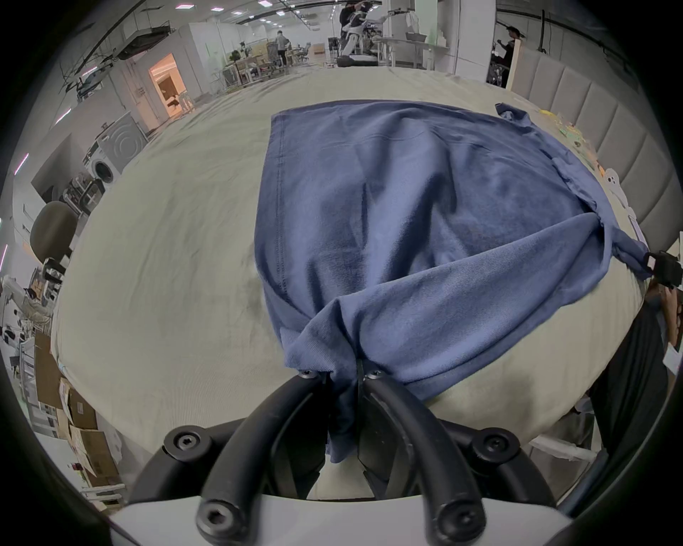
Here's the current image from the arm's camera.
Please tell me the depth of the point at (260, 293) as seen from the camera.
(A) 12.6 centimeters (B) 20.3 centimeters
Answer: (A)
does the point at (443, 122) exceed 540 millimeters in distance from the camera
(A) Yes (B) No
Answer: (B)
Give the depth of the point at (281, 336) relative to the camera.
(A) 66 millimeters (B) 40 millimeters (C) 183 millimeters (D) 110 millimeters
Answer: (D)
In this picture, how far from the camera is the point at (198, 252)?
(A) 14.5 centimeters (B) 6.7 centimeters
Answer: (A)
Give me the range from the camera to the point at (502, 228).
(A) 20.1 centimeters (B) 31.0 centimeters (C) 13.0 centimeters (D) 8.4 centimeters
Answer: (C)
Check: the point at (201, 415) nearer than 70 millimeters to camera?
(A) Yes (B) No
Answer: (B)
